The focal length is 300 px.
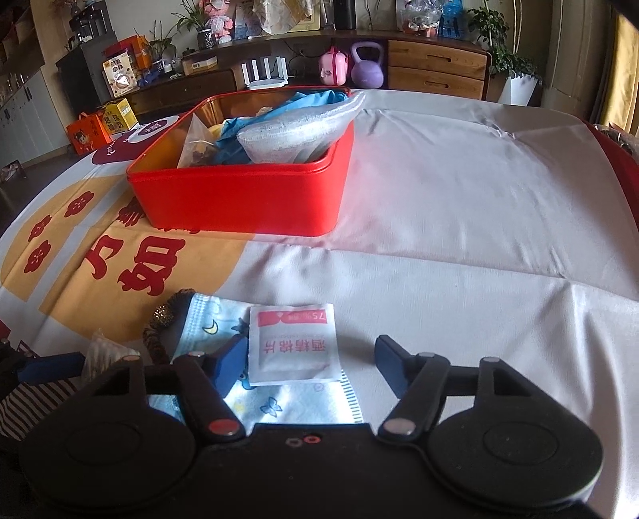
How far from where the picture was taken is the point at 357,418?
0.448 ft

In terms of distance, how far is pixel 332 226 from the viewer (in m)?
0.22

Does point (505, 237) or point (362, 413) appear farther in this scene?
point (505, 237)

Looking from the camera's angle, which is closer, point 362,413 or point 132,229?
point 362,413

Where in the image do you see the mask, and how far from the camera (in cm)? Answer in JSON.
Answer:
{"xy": [304, 403], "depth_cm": 13.8}

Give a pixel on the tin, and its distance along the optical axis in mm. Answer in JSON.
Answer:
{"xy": [240, 200], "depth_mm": 204}

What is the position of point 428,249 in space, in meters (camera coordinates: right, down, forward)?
(0.084, -0.016, 0.204)

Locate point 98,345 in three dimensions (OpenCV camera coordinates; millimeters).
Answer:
(-136, 46, 149)

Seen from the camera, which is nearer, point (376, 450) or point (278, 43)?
point (376, 450)

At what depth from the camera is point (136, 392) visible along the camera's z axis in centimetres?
6.3

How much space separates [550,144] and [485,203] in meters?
0.19

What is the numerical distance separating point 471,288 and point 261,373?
13.9cm

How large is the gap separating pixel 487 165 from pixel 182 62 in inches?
70.58

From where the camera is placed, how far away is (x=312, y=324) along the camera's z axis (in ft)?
0.53

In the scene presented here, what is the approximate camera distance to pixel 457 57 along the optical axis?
1.01 meters

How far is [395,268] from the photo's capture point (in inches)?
7.51

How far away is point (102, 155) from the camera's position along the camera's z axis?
1.348 ft

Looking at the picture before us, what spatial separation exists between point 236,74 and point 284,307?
5.521ft

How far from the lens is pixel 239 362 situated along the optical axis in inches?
4.93

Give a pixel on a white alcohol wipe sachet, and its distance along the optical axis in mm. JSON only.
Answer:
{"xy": [294, 345], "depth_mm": 150}
